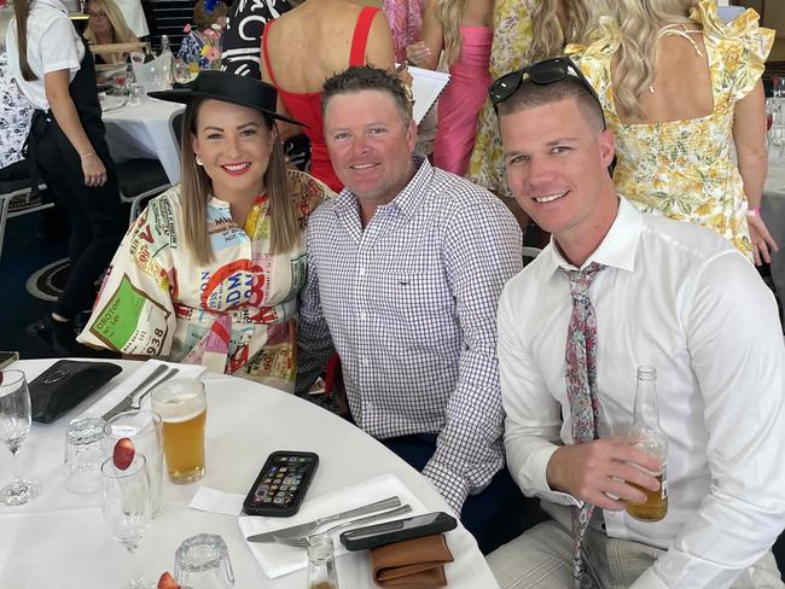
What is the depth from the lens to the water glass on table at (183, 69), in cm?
527.7
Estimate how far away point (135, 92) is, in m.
4.918
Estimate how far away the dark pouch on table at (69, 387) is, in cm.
161.3
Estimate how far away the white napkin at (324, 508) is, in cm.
123.3
